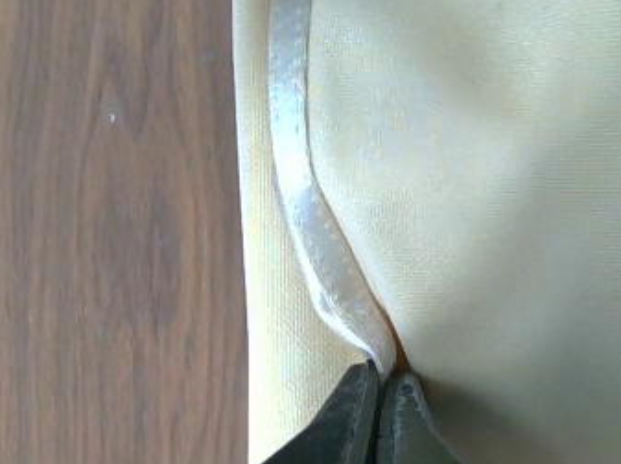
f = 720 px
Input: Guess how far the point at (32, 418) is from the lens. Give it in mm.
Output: 234 millimetres.
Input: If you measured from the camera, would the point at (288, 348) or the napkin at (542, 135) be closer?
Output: The napkin at (542, 135).
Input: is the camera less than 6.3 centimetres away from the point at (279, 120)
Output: No.
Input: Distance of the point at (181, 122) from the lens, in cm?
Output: 18.2 centimetres.
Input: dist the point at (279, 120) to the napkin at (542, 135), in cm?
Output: 5.3 centimetres.
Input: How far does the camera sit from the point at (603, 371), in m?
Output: 0.125 metres.
